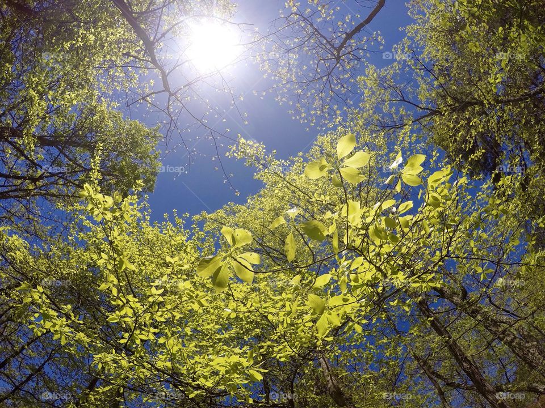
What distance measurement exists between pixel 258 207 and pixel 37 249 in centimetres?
633

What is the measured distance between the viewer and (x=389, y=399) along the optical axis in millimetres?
6578

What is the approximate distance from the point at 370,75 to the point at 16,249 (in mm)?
9438

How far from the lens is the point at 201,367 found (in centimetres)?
308

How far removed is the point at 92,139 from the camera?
8.37 metres

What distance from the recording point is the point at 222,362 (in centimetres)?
236

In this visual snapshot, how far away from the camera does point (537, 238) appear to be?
7.56 m

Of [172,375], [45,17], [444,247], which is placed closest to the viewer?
[444,247]

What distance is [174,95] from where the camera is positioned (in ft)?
13.5

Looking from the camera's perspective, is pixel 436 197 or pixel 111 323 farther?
pixel 111 323

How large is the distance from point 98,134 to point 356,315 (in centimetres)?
809

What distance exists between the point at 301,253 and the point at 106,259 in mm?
8339

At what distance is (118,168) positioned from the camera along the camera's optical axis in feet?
30.0

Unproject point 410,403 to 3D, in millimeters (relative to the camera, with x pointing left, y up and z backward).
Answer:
(-2566, -3731, -6266)

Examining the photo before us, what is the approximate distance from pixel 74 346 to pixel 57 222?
13.5 feet

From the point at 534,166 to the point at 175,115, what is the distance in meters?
5.33

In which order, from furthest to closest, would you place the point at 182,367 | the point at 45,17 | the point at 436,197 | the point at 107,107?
the point at 107,107 > the point at 45,17 > the point at 182,367 > the point at 436,197

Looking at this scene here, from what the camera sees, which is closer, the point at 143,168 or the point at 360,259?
the point at 360,259

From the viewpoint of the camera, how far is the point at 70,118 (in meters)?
7.91

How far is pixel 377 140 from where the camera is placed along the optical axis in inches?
281

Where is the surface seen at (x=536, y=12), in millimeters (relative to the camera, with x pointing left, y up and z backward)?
(-3727, 2708, -4750)

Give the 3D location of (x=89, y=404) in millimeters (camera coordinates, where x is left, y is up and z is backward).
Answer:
(3307, -3646, -6090)

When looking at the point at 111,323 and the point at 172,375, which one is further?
the point at 111,323
